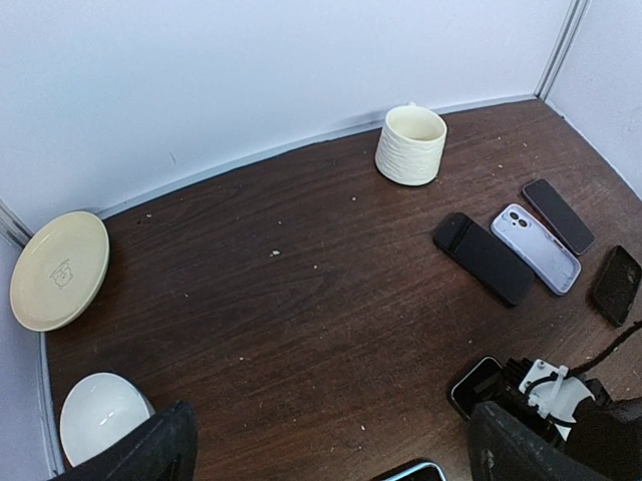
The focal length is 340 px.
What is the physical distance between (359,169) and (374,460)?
0.403 meters

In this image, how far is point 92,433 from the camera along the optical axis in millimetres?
262

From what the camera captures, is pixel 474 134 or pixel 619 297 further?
pixel 474 134

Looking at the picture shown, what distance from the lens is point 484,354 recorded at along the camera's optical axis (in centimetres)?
36.0

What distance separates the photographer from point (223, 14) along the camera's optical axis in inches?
13.37

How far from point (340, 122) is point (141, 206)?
0.365 metres

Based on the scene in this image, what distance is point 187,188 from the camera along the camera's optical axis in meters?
0.491

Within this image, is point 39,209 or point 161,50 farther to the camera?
point 39,209

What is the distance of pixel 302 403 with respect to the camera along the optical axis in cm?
33.3

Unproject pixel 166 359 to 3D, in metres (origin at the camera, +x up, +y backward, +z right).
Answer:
(-0.127, -0.352, -0.193)

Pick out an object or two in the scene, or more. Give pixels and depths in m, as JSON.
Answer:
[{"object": "cream plate", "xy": [59, 269], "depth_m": 0.405}, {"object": "black phone", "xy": [484, 258], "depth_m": 0.424}, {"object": "lilac case", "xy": [535, 248], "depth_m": 0.434}]

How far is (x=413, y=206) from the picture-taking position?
475 millimetres

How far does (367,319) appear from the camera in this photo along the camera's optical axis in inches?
15.18

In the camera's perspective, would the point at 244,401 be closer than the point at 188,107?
Yes

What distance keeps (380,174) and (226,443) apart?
0.423m

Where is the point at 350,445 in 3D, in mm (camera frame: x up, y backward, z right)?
(-200, -309, 21)

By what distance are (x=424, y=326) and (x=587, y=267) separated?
0.302 metres

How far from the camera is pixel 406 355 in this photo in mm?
362
